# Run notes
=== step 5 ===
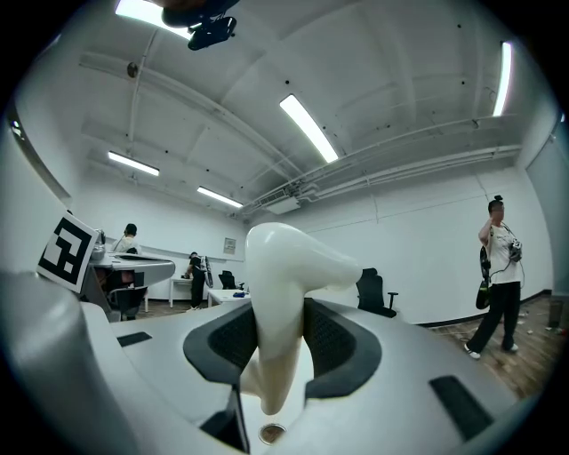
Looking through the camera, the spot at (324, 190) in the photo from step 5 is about 2.67 m away.
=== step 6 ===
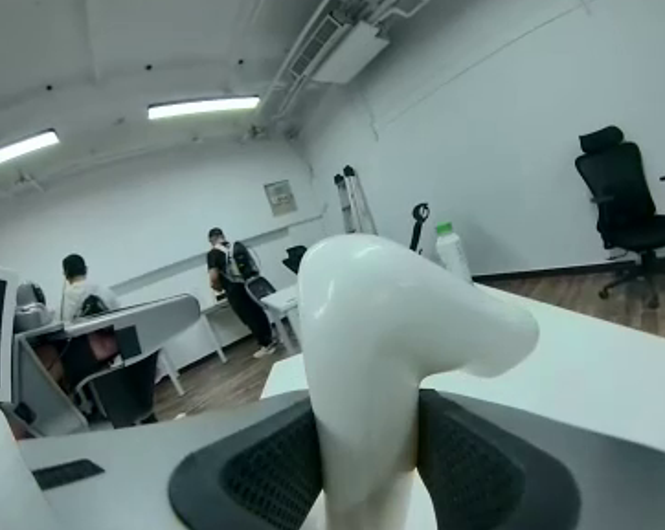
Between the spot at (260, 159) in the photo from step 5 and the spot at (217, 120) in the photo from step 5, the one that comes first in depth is the spot at (217, 120) in the photo from step 5.
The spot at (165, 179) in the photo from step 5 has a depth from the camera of 2.84 m.
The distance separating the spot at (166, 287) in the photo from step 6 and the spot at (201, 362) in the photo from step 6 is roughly 1.06 m.
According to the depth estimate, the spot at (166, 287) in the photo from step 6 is 3.43 m from the camera.
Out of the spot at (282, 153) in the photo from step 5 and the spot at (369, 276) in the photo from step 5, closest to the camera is the spot at (369, 276) in the photo from step 5.
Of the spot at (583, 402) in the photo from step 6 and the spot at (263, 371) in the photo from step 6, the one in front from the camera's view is the spot at (583, 402) in the photo from step 6.
